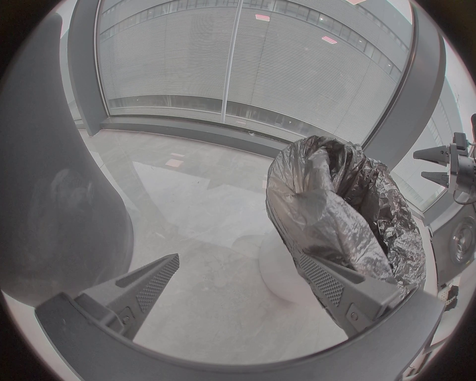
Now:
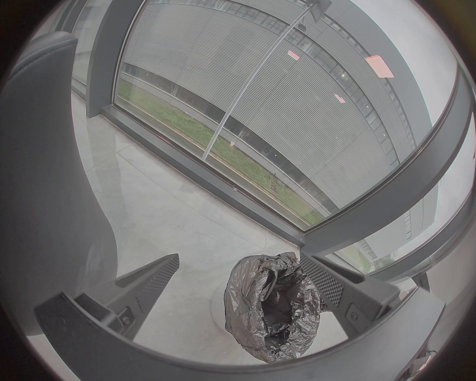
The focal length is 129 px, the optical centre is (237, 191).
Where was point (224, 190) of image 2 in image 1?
[240, 137]
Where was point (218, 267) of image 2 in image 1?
[257, 216]
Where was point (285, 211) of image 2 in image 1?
hidden
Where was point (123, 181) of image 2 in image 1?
[133, 162]
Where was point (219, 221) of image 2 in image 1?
[245, 168]
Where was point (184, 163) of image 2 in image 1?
[190, 127]
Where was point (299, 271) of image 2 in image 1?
[366, 167]
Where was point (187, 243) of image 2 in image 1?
[212, 196]
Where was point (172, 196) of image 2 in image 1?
[186, 159]
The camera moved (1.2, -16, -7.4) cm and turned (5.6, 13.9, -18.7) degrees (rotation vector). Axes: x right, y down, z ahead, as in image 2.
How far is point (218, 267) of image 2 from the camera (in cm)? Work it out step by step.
Match in image 1: (257, 216)
Lens distortion: too large to triangulate
Depth: about 39.6 cm
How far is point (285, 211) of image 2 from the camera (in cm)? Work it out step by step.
Match in image 1: hidden, so can't triangulate
Depth: about 65.7 cm
